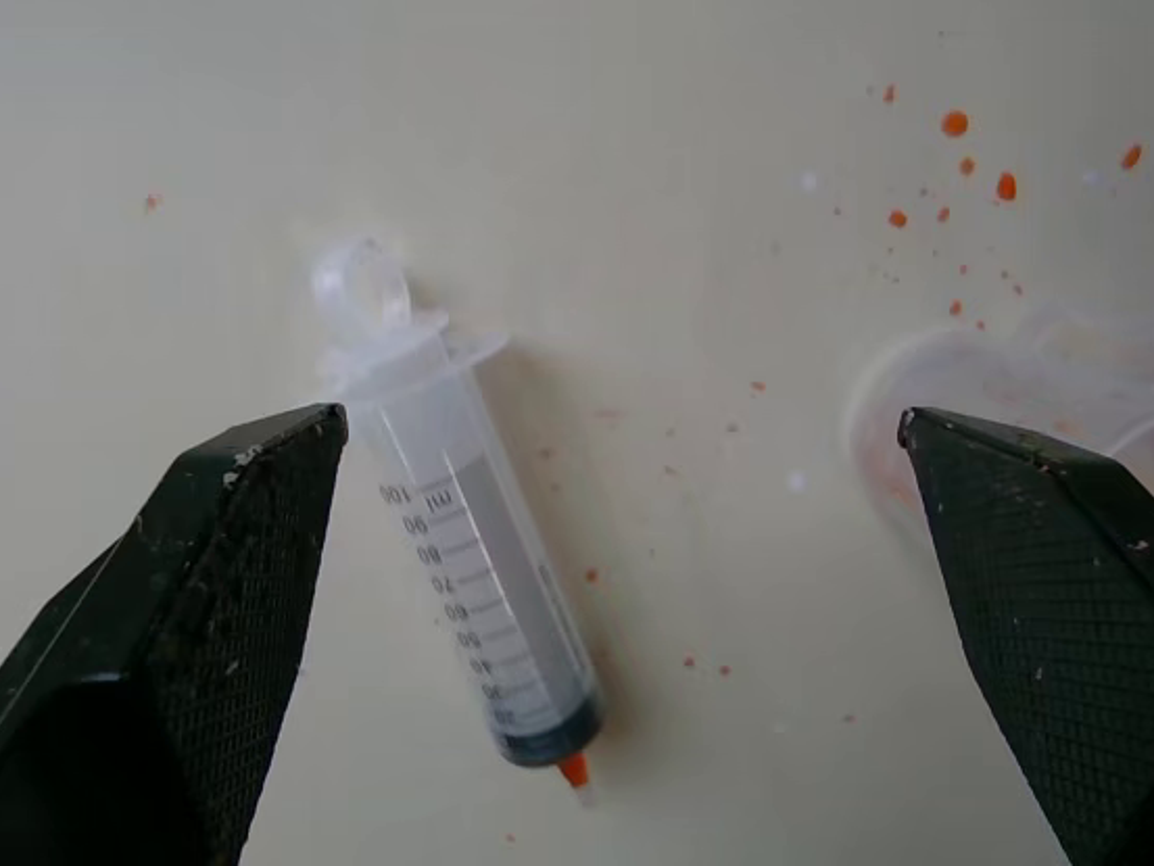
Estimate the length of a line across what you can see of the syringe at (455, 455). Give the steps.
True size ≈ 15.7 cm
Opposite edges: (355, 242), (591, 740)
Size in the image = sqrt((591 - 355)^2 + (740 - 242)^2) = 551 px
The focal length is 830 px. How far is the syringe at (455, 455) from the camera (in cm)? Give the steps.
Depth = focal length * true size / size in the image = 830 * 15.7 / 551 = 23.6 cm
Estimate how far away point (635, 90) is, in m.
0.214
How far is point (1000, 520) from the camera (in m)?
0.082
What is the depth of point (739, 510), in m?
0.256
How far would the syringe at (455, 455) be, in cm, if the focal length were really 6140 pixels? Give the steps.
Depth = focal length * true size / size in the image = 6140 * 15.7 / 551 = 175.0 cm
